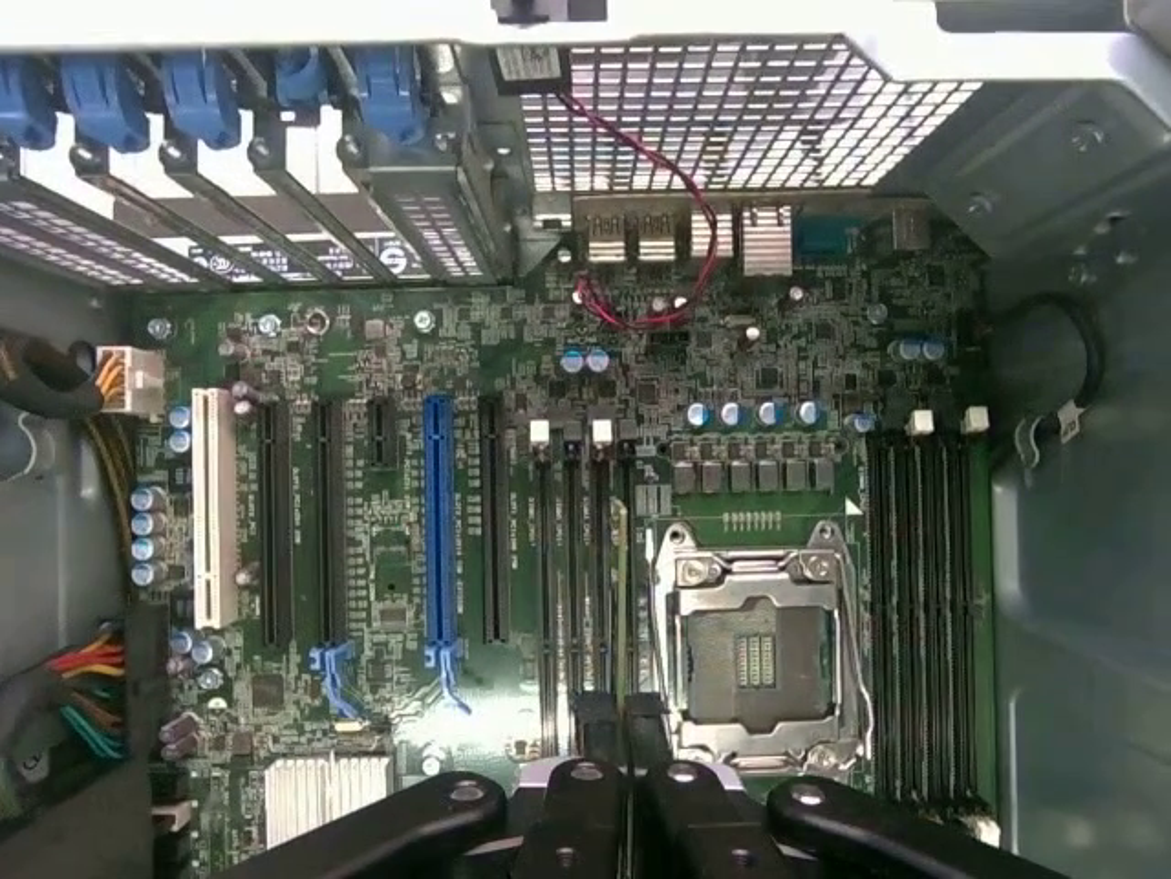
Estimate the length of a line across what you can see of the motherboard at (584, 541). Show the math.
Actual span ~ 31.1 cm
Opposite edges: (138, 583), (978, 505)
Span in the image = sqrt((978 - 138)**2 + (583 - 505)**2) = 844 px
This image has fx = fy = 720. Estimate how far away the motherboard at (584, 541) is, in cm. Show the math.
Distance from the camera = focal length * actual span / span in the image = 720 * 31.1 / 844 = 26.5 cm
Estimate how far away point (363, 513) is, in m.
0.270
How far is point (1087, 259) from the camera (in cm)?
21.1
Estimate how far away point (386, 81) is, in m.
0.147
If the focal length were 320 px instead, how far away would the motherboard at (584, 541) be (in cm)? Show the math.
Distance from the camera = focal length * actual span / span in the image = 320 * 31.1 / 844 = 11.8 cm
